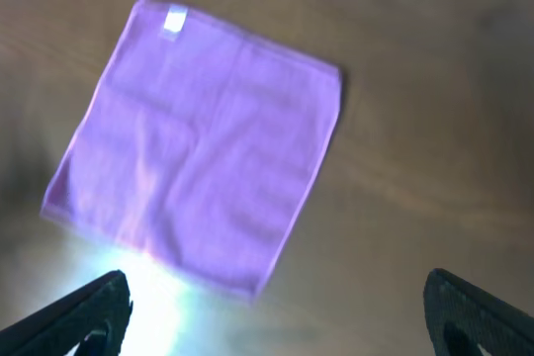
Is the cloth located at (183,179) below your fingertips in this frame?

No.

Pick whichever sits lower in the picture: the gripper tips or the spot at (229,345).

In the picture, the spot at (229,345) appears lower than the gripper tips.

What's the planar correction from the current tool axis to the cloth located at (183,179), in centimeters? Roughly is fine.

Aligning the claw with the cloth located at (183,179) in gripper coordinates takes 11 centimeters to the left and 10 centimeters down.

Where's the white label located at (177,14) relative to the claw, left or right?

I'm going with left.

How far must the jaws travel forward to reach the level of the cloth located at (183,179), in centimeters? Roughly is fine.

I'd say 29 centimeters.

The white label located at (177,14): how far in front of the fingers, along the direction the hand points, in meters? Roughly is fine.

Approximately 0.39 meters.

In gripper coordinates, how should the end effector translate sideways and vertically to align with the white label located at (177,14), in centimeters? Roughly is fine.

Go 12 centimeters to the left and 9 centimeters up.

